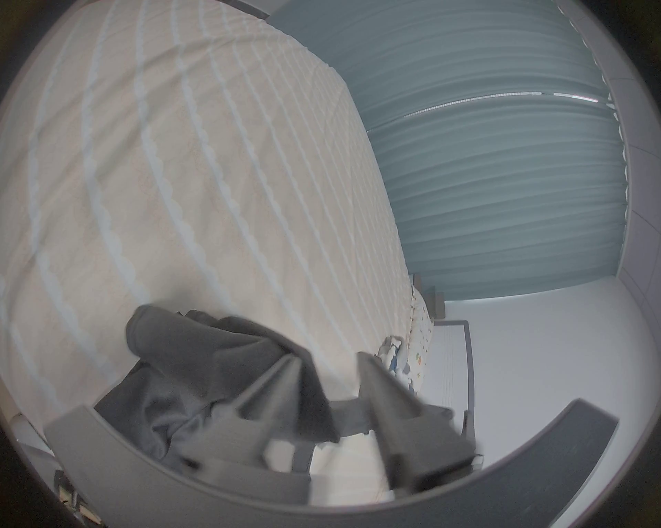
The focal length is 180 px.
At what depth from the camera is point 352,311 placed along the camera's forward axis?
47.4 cm

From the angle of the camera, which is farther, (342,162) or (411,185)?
(411,185)

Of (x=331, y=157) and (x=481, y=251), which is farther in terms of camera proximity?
(x=481, y=251)

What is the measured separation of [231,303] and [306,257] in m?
0.168

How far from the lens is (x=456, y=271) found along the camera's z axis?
1.435 metres

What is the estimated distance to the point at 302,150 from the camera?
14.44 inches

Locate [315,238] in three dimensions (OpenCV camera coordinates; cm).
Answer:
(-3.0, -5.5, 37.3)

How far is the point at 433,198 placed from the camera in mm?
1225

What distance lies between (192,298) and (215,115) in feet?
0.879

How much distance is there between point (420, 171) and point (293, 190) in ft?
4.127

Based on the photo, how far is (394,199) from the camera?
1.372 m

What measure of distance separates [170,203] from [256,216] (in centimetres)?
12.2

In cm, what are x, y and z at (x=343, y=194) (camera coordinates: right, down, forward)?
(4.0, -20.8, 51.5)

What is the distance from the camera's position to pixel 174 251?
0.509 ft

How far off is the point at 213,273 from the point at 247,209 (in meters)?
0.105

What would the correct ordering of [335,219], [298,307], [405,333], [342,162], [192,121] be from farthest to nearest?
[405,333], [342,162], [335,219], [298,307], [192,121]

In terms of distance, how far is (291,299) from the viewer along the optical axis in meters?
0.297

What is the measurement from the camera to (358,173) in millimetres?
661

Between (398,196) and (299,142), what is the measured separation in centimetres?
119.8

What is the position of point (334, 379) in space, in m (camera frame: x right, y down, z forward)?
(0.011, 0.266, 0.367)

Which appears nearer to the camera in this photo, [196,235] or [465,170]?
[196,235]

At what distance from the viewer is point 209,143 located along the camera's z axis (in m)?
0.190

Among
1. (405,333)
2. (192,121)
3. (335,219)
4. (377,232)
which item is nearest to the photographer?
(192,121)
